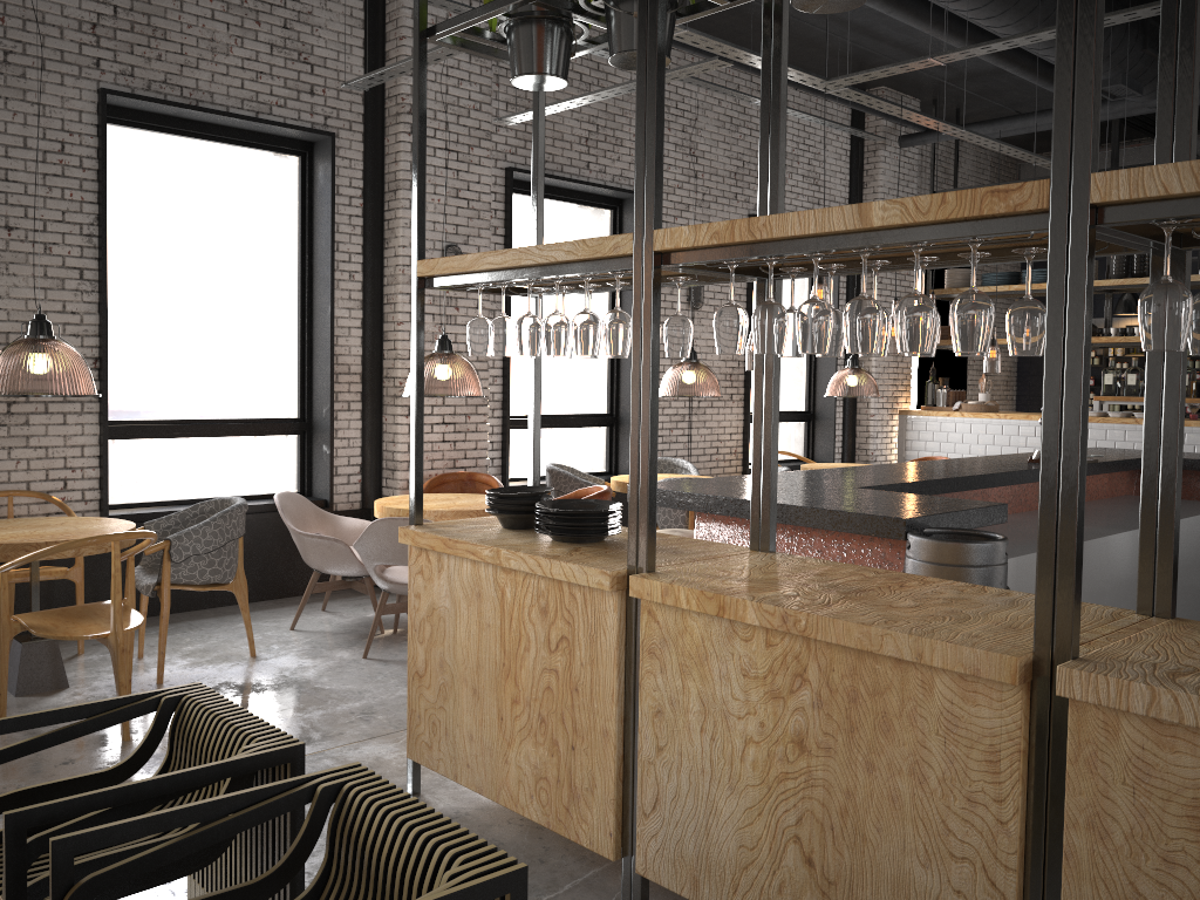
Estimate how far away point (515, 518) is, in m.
3.874
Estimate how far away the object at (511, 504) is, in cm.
390.7
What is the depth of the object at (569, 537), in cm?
364.0
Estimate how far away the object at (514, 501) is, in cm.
390.5
